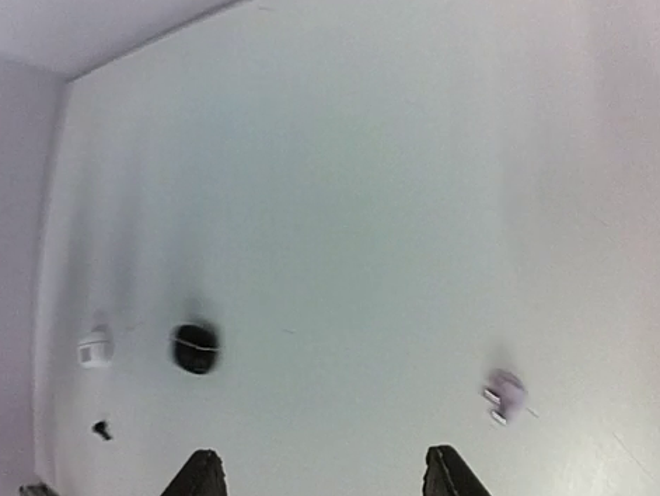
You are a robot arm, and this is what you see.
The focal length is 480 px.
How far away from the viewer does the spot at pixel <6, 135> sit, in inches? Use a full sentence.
The distance from the camera to the spot at pixel <6, 135> is 26.2 in.
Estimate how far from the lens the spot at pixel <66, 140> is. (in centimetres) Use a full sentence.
In camera coordinates, the spot at pixel <66, 140> has a depth of 71.4 cm.
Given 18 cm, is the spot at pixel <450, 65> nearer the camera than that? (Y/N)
N
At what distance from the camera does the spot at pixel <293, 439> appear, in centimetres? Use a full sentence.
The spot at pixel <293, 439> appears at a camera distance of 38.7 cm.
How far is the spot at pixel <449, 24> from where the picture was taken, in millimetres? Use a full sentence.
The distance between the lens and the spot at pixel <449, 24> is 345 mm.
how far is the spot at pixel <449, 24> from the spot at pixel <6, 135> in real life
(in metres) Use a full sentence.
The distance of the spot at pixel <6, 135> from the spot at pixel <449, 24> is about 0.713 m.
